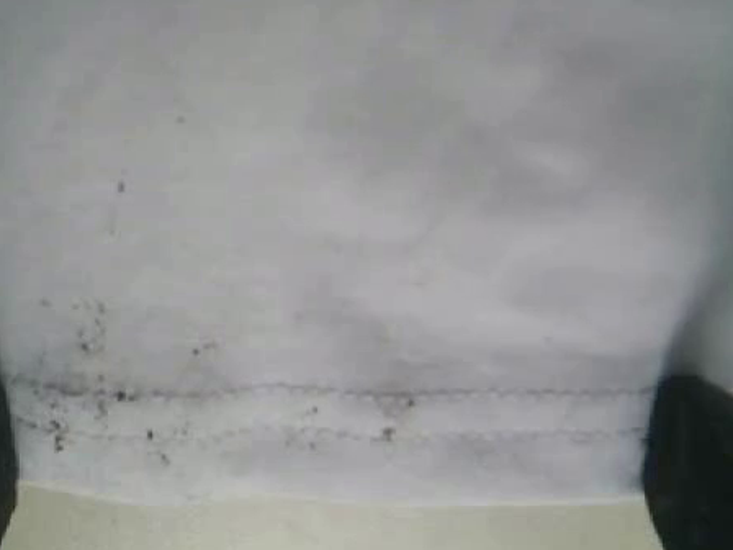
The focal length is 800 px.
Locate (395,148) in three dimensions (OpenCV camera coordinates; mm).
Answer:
(4, -17, 106)

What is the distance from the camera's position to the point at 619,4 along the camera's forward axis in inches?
3.96

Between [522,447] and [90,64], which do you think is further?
[522,447]

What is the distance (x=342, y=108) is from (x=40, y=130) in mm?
40

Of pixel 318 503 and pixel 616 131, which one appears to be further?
pixel 318 503

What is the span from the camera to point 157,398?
0.117m

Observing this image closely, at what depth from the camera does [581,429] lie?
0.408ft

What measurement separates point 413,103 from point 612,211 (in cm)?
3.1

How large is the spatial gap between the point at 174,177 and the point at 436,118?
0.036m

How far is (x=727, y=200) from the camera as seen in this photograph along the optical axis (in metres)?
0.111

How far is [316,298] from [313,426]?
21mm

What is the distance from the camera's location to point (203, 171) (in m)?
0.107

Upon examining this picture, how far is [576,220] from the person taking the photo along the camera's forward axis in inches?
4.39

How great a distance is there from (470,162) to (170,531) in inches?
2.89

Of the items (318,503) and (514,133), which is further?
(318,503)

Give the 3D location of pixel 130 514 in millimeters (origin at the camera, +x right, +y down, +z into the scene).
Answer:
(-36, 37, 127)

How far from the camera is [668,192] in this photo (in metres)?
0.111

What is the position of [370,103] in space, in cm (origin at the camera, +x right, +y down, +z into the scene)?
(0.1, -2.2, 10.4)

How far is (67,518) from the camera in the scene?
0.415 feet

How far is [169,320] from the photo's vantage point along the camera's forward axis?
114 mm

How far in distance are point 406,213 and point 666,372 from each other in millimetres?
45
